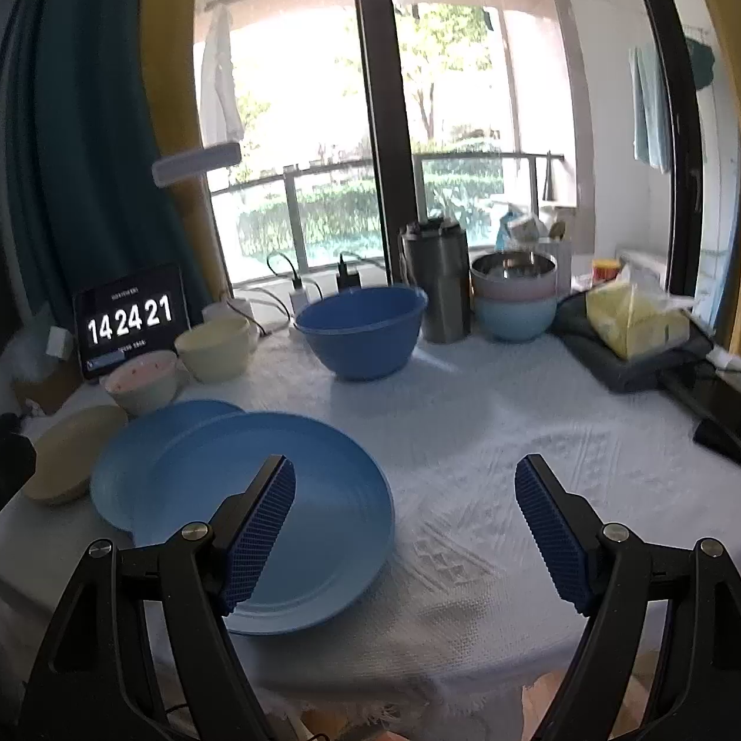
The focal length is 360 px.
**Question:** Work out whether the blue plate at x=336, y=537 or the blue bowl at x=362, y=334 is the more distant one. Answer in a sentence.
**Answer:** The farther one is the blue bowl.

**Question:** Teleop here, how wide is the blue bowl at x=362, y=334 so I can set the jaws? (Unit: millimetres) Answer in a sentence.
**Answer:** My estimate is 129 mm.

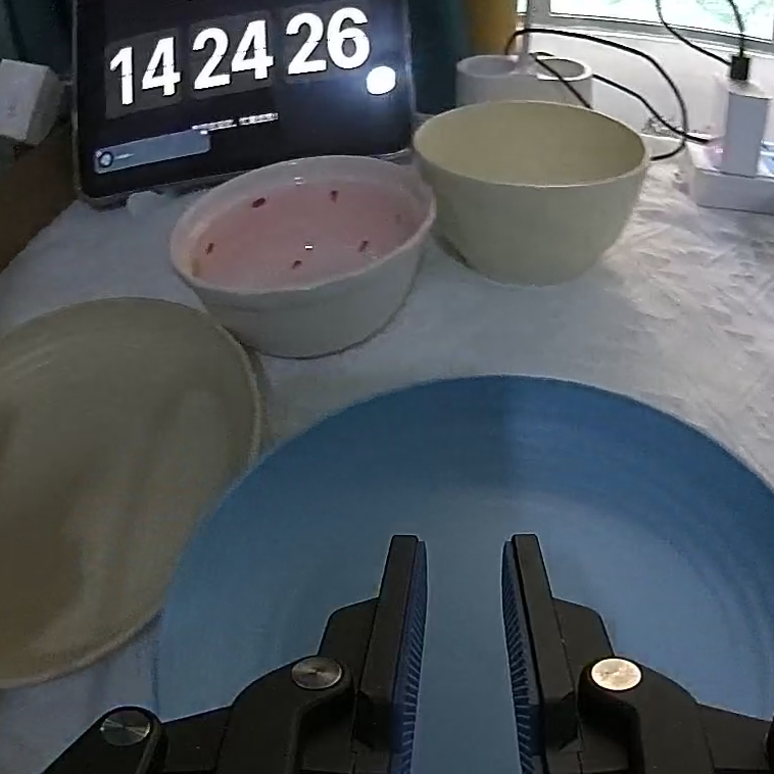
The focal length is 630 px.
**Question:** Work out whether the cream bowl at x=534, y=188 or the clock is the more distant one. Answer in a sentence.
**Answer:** The farther one is the clock.

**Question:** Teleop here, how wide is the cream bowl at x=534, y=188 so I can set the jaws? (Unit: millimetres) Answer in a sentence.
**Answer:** My estimate is 96 mm.

